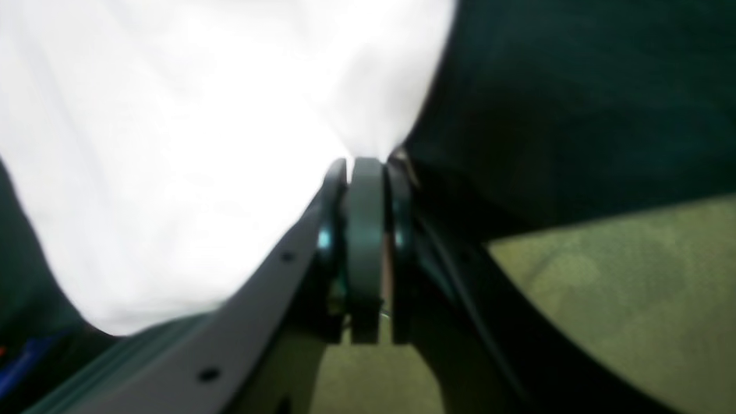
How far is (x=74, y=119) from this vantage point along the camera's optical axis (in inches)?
6.11

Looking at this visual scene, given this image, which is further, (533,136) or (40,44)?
(40,44)

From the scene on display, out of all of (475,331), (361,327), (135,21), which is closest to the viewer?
(475,331)

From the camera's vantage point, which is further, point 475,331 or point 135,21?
point 135,21

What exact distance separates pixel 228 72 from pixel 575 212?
10.2cm

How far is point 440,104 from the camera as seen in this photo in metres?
0.11

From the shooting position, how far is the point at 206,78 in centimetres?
12.5

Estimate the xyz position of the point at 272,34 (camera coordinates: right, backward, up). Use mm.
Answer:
(-25, -114, 45)

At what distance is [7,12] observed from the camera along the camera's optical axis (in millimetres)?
147

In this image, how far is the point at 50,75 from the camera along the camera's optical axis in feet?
0.50

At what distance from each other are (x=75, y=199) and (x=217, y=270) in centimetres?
7.3

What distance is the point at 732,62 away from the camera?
8.8 cm

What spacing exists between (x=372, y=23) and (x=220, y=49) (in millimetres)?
46

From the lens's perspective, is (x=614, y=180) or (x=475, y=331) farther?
(x=614, y=180)

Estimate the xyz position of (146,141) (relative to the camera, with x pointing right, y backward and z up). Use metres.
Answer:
(-0.073, -0.142, 0.021)

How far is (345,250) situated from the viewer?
91mm

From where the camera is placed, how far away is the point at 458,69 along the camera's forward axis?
4.15 inches

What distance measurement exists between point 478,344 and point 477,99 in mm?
66

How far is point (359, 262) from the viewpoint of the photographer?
0.09 meters

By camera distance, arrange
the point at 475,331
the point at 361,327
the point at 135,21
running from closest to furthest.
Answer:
the point at 475,331 → the point at 361,327 → the point at 135,21

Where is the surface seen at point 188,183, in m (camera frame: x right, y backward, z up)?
(-0.058, -0.141, 0.007)

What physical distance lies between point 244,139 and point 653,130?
10.7 centimetres

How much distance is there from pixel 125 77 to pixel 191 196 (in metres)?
0.04
